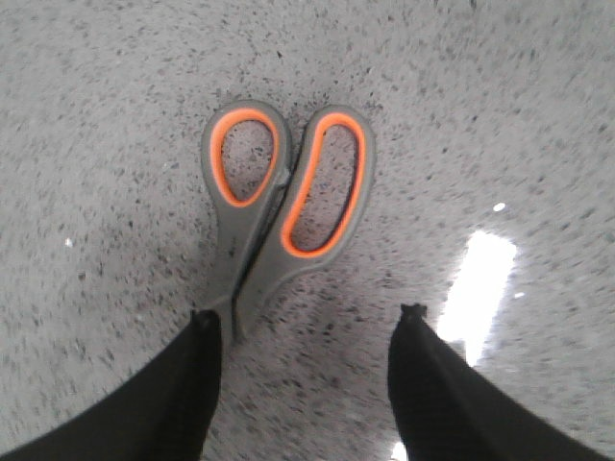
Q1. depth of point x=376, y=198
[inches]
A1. 8.3

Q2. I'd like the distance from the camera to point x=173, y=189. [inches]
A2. 8.6

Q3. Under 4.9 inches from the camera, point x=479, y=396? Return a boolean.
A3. True

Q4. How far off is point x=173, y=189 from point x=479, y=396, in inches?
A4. 6.8

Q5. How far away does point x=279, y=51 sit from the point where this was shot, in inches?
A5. 8.8

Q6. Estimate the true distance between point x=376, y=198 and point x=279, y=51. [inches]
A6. 3.3

